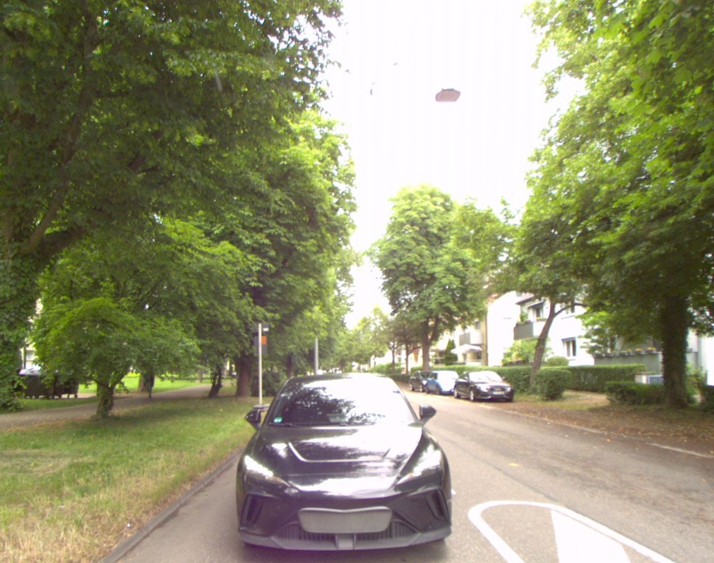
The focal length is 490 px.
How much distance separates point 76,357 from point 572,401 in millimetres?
18944

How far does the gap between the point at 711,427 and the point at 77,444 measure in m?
14.2

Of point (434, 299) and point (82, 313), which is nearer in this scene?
point (82, 313)

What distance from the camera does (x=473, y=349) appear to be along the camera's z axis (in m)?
48.9

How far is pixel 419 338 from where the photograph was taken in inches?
1749

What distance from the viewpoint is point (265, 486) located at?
3531mm

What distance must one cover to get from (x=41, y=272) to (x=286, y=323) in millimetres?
14132

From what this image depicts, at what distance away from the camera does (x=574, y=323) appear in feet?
88.7

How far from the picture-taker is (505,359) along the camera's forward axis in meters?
38.0

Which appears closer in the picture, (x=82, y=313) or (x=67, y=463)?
(x=67, y=463)

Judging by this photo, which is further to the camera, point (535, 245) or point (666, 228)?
point (535, 245)

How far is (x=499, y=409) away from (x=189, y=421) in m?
11.2

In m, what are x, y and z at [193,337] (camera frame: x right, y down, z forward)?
(-4.51, 1.57, 13.08)

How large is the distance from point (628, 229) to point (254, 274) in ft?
36.8

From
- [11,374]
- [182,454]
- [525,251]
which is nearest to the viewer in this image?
[11,374]

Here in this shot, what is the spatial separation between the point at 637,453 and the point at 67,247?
1012 cm

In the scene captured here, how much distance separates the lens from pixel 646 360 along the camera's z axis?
910 inches

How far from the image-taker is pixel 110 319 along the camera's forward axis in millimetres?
9769

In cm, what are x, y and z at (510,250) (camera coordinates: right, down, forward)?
(440, -79, 1485)

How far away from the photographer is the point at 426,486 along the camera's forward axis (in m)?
3.62

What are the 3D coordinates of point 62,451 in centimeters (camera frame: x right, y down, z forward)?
(-515, 294, 781)

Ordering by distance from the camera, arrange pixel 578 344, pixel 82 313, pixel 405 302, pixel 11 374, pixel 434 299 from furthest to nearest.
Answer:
pixel 405 302 → pixel 434 299 → pixel 578 344 → pixel 82 313 → pixel 11 374

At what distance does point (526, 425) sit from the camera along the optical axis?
1310 cm
